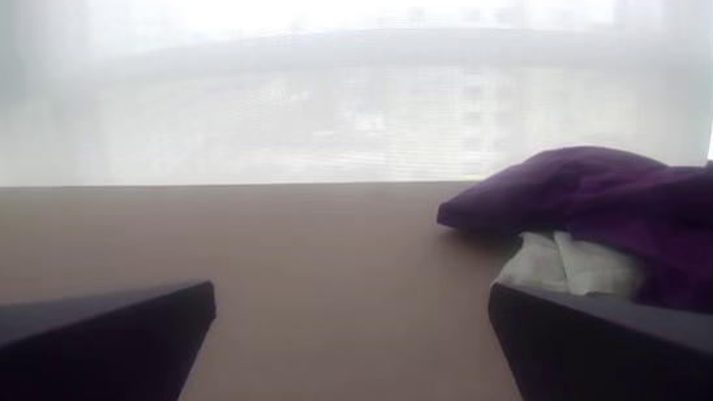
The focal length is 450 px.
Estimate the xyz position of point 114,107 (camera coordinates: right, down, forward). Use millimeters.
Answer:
(-444, -166, 722)

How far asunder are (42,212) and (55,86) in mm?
335

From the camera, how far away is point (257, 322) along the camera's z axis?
319mm

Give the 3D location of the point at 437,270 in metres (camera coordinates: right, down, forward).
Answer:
(0.068, 0.059, 0.373)

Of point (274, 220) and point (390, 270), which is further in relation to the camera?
point (274, 220)

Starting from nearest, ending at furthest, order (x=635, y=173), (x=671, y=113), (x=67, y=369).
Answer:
1. (x=67, y=369)
2. (x=635, y=173)
3. (x=671, y=113)

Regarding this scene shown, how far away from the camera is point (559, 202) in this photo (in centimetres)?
36.9

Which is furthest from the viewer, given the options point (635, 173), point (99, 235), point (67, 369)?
point (99, 235)

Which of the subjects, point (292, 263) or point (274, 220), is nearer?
point (292, 263)

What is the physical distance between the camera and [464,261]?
38.4cm

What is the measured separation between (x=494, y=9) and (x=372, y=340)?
53.4 cm

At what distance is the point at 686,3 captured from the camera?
1.795 feet

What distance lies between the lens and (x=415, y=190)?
0.539 m

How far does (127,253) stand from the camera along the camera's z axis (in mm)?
422

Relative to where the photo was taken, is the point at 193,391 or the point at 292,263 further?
the point at 292,263

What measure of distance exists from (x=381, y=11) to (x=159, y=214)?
42.7cm

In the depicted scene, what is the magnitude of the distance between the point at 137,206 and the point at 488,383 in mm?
475

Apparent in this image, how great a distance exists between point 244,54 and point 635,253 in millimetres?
613

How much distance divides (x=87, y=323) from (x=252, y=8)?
67.8 centimetres

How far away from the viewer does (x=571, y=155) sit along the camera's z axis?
41.4 centimetres

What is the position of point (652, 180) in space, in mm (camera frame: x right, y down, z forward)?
(246, -14, 314)

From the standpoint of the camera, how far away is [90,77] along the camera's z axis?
703mm

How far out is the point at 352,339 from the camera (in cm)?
29.7
